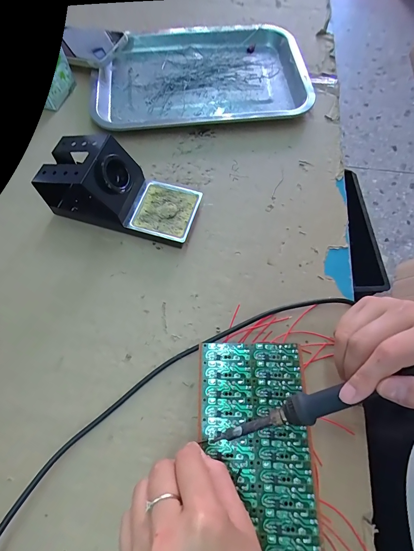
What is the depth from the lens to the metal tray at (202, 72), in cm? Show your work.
Edge pixels: (92, 85), (307, 69)
Actual span across the line of sight ~ 31.9 cm
Span in pixels = sqrt((307 - 92)**2 + (85 - 69)**2) = 216 px
Focal length ~ 300 px
Distance from the camera = focal length * actual span / span in pixels = 300 * 31.9 / 216 = 44.3 cm
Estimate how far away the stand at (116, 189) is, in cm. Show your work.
Edge pixels: (40, 168), (197, 210)
Actual span across the line of sight ~ 17.7 cm
Span in pixels = sqrt((197 - 40)**2 + (210 - 168)**2) = 163 px
Distance from the camera = focal length * actual span / span in pixels = 300 * 17.7 / 163 = 32.6 cm
